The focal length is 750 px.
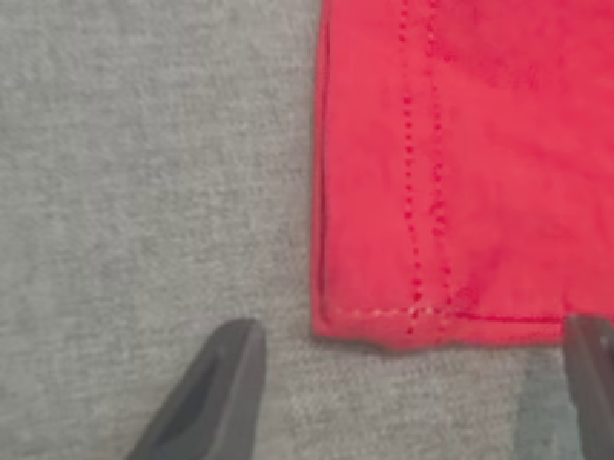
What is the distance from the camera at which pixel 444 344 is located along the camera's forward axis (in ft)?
0.36

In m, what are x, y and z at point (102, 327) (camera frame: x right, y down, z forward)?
(-0.027, 0.013, 0.106)

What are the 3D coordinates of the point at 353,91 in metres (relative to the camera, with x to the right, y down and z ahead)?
(0.008, -0.022, 0.122)

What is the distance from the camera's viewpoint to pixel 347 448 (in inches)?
4.07

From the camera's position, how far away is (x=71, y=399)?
0.10m

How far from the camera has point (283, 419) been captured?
104 millimetres

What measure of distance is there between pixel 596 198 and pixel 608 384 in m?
0.04

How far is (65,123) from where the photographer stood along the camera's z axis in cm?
11.9

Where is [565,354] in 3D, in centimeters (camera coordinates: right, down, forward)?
(3.6, 1.8, 10.2)

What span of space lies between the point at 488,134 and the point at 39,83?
0.07 m

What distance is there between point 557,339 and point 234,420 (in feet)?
0.17

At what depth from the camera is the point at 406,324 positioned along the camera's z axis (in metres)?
0.11

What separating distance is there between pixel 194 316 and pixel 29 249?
24 mm

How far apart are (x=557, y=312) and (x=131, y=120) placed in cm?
7.1

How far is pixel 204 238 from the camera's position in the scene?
11.4 centimetres

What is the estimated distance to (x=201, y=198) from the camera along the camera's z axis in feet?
0.38

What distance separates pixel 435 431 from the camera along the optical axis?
106 mm

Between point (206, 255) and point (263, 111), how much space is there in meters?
0.03
